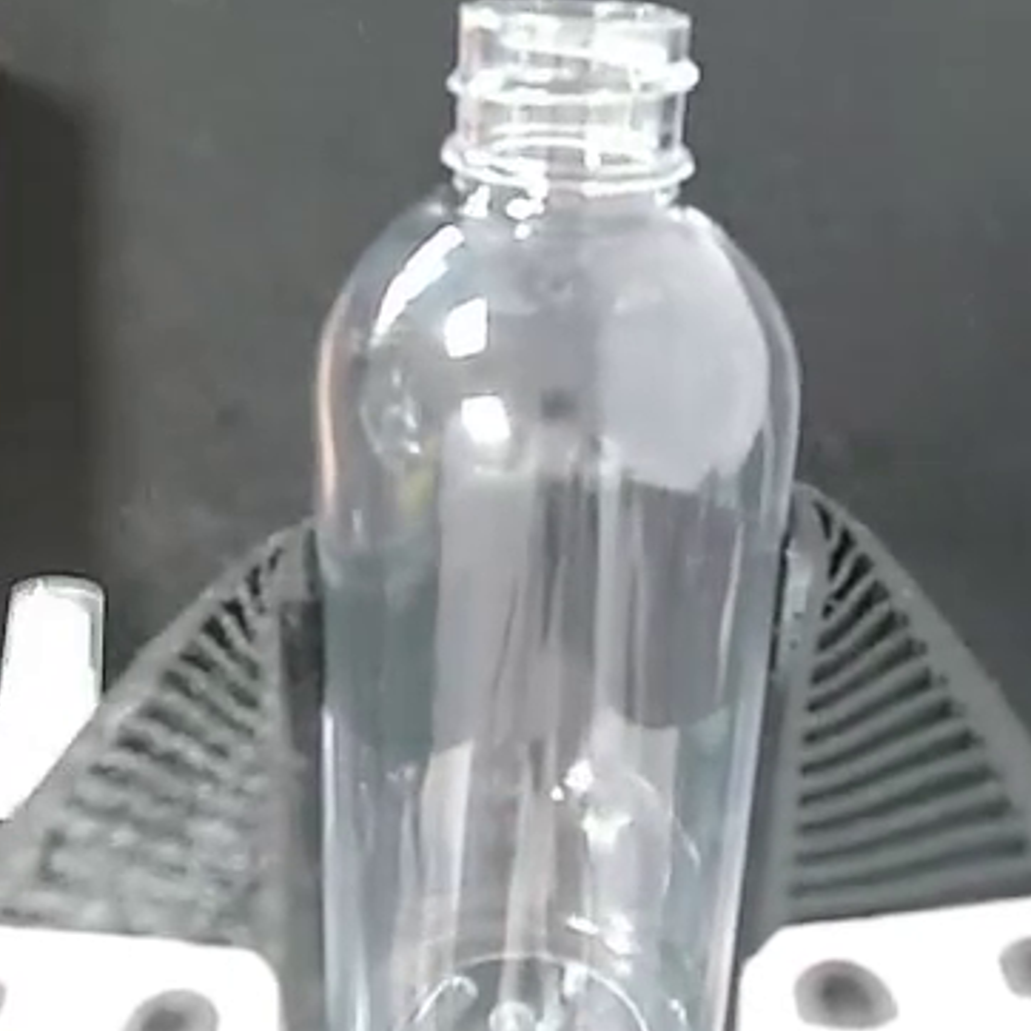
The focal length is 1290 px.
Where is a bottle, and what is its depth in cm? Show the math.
Location: (559, 368)
Opposite edges: (317, 532), (781, 532)
Size in pixels = 781 - 317 = 464 px
Real size ≈ 4.0 cm
Distance = focal length * real size / size in pixels = 1290 * 4.0 / 464 = 11.1 cm
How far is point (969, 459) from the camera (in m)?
0.265
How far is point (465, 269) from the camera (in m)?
0.105
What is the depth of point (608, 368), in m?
0.103
